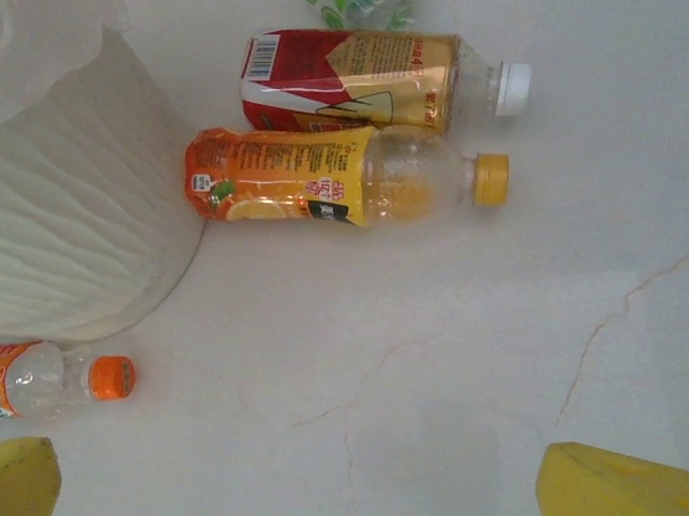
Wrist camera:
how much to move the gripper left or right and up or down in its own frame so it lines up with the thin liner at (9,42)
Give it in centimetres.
To line the gripper up with the thin liner at (9,42) in its own frame, it should move 8.9 centimetres left and 7.4 centimetres up.
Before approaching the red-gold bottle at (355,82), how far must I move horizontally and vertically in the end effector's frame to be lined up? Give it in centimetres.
Move the gripper 3.6 centimetres right and 5.2 centimetres up.
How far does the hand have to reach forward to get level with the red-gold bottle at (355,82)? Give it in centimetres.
About 25.7 centimetres along the axis.
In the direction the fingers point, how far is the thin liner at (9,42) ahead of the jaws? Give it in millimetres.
I'd say 97 millimetres.
